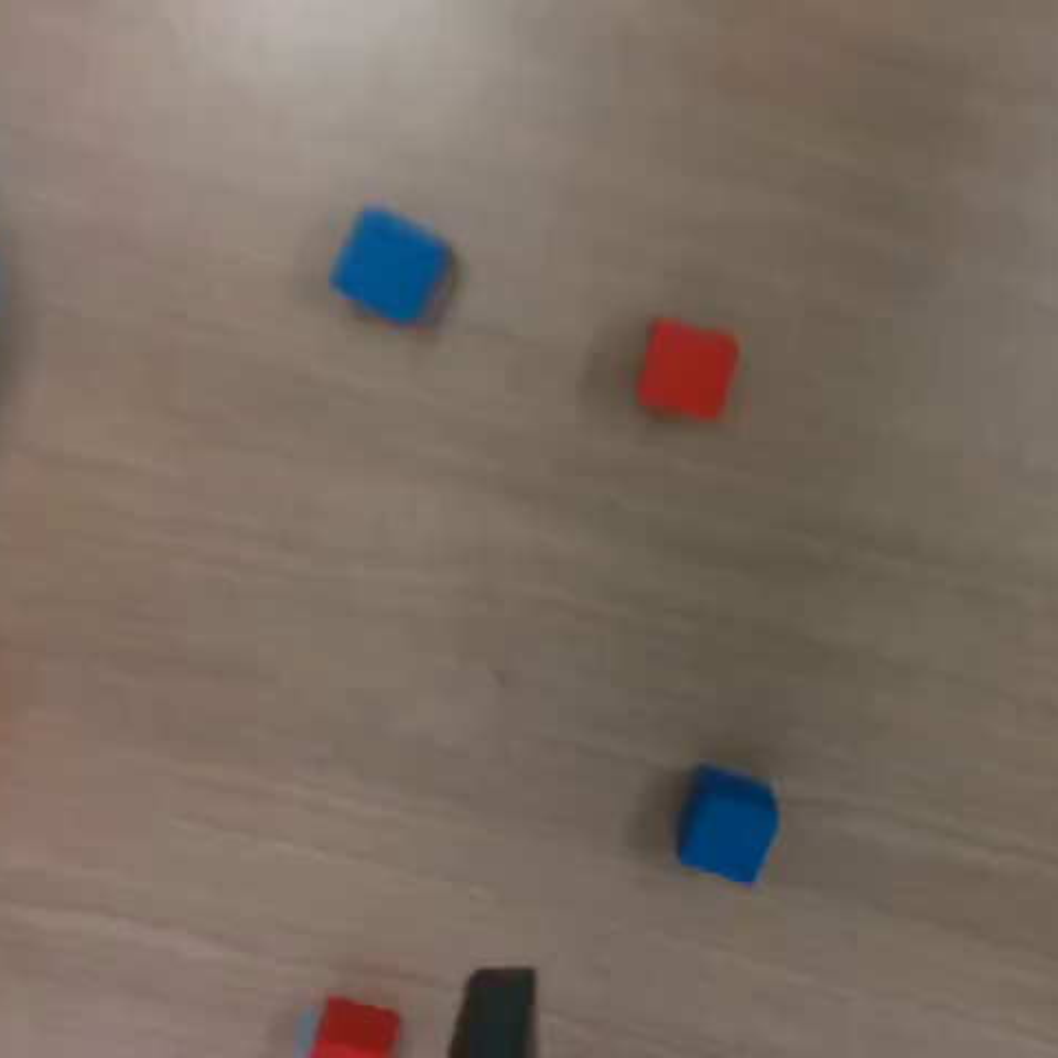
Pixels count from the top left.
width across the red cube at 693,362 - 0.025 m
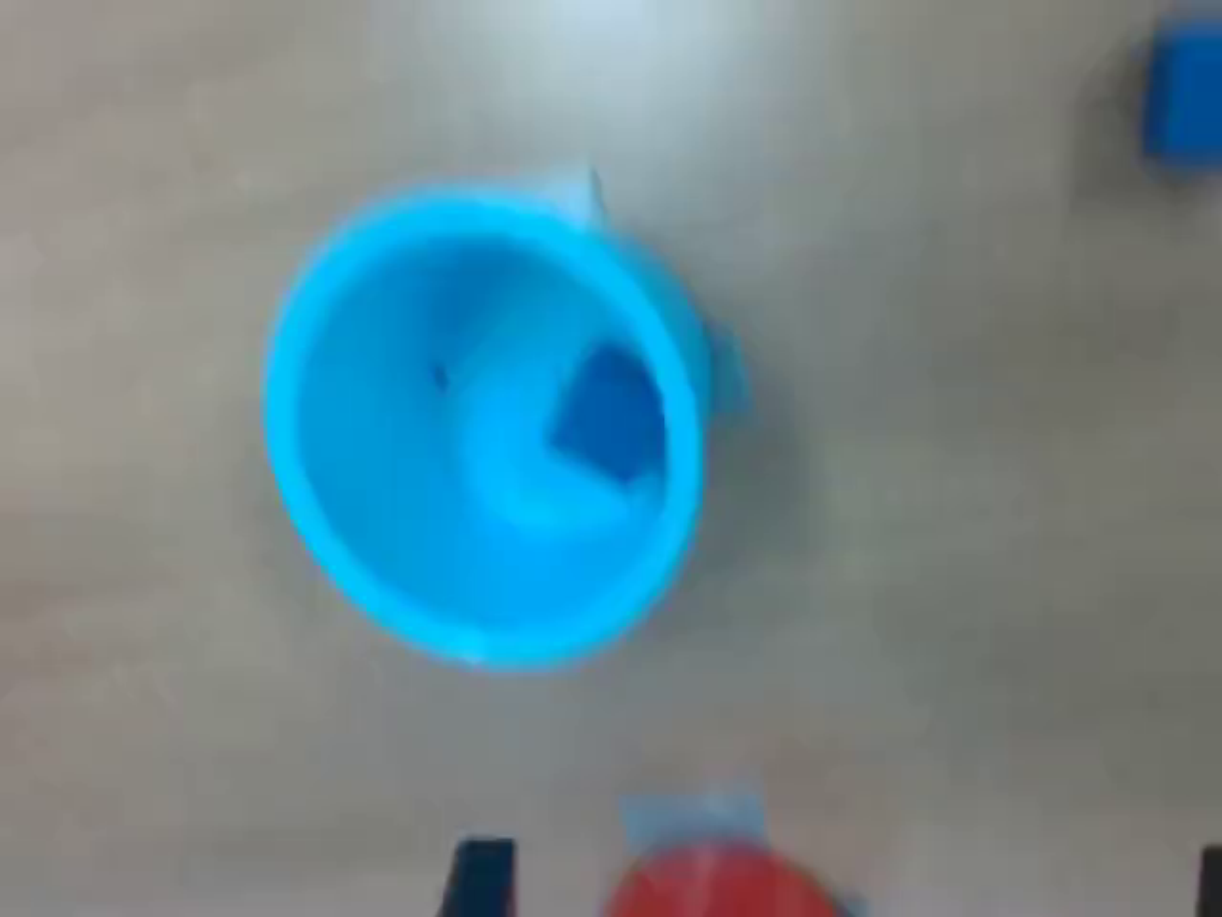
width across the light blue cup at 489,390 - 0.101 m
